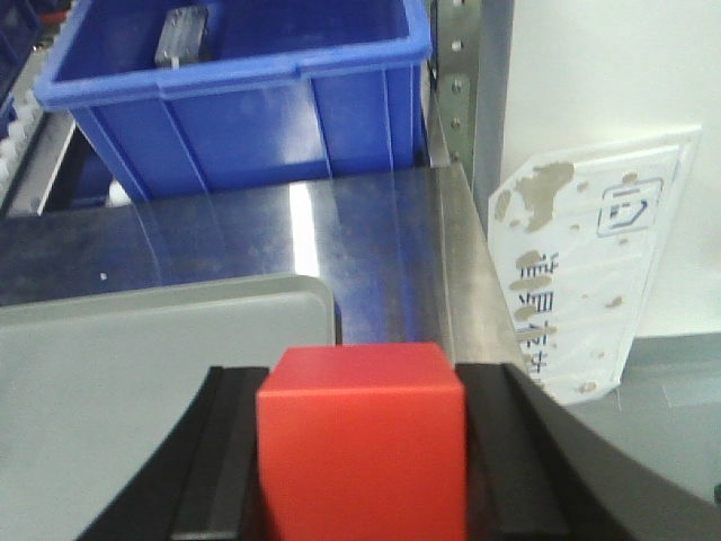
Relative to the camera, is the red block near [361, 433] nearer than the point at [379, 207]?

Yes

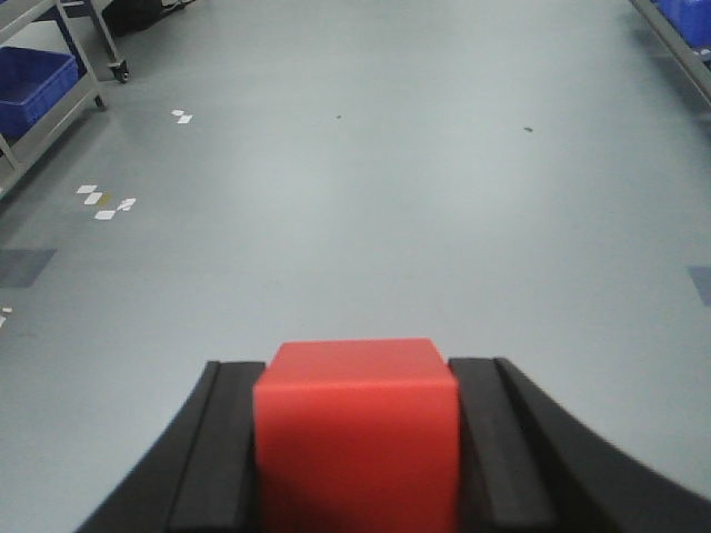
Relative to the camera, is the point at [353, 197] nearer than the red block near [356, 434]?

No

